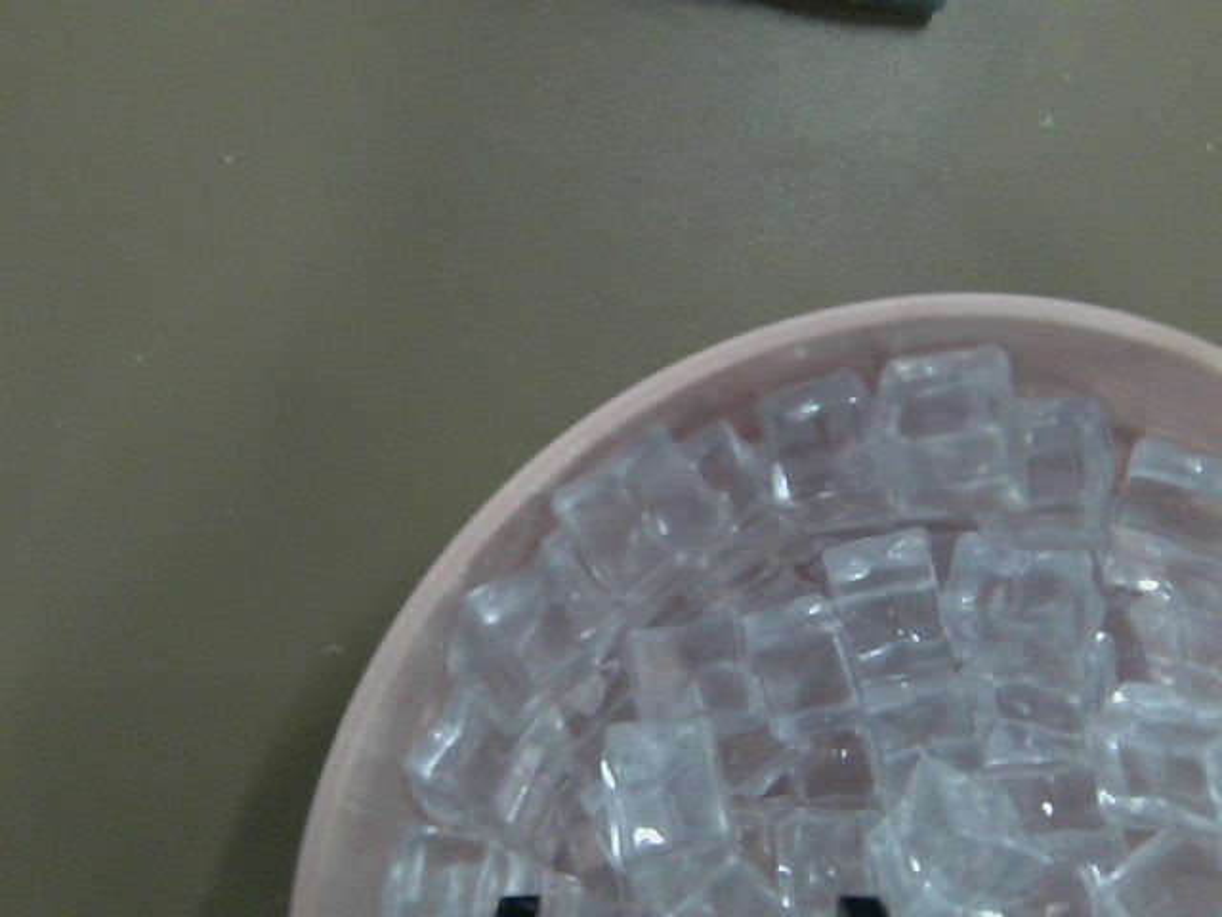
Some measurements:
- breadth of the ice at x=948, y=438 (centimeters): 2.5
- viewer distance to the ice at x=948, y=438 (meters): 0.147
